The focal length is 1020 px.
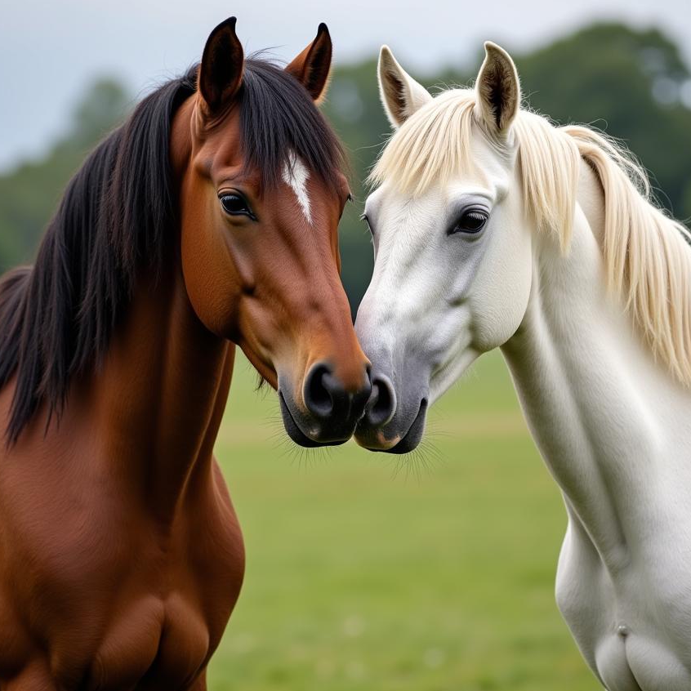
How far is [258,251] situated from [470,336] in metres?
0.68

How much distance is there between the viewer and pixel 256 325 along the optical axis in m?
2.76

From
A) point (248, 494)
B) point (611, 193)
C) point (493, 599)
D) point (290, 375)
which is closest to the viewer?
point (290, 375)

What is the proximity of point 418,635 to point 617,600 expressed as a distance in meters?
5.78

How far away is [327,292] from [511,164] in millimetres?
745

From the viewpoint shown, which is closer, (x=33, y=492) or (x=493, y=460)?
(x=33, y=492)

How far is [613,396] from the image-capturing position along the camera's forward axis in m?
3.11

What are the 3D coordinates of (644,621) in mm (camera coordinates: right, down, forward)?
(895, 824, 3050)

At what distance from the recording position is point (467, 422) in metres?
27.2

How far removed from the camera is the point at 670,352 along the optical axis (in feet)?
10.4

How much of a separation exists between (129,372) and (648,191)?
1779 millimetres

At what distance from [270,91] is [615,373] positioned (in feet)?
4.38

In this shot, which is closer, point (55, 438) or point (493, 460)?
point (55, 438)

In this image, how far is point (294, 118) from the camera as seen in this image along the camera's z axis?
284 cm

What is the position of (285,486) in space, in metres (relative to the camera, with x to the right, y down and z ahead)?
(-1.13, 2.64, 19.19)

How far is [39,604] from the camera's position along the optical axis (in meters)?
2.88

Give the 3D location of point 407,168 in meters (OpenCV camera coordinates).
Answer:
(0.18, -0.51, 2.95)

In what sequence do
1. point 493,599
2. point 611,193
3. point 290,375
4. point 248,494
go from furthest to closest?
1. point 248,494
2. point 493,599
3. point 611,193
4. point 290,375

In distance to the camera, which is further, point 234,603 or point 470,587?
point 470,587

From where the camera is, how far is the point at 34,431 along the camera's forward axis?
3087 millimetres

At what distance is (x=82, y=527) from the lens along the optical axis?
2.94 metres

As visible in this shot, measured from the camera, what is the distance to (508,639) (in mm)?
8263

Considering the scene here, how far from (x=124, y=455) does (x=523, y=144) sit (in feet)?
4.93
